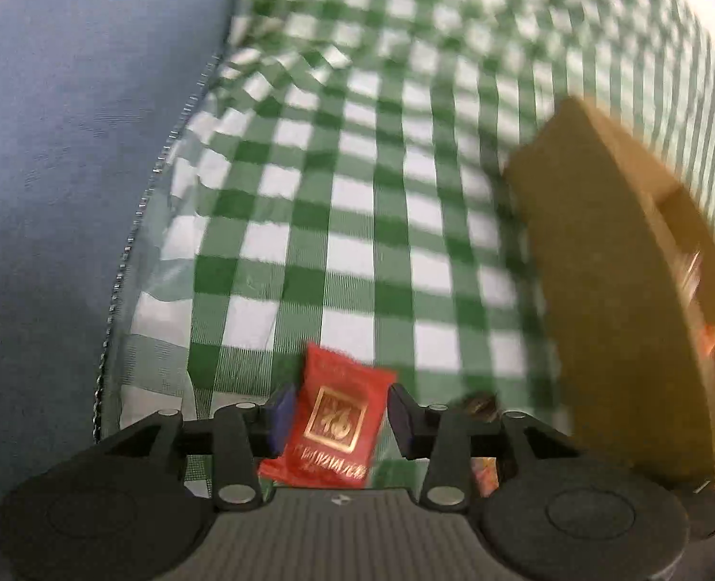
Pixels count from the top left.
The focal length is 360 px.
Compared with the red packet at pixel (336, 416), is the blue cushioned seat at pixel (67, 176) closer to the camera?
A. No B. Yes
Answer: B
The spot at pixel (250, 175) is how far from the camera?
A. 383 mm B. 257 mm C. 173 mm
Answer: B
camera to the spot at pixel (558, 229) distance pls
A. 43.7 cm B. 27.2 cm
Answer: B
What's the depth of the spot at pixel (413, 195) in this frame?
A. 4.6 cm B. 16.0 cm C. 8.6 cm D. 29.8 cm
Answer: D
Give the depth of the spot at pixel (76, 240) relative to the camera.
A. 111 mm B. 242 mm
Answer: A
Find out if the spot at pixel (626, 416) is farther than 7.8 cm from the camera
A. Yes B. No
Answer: A
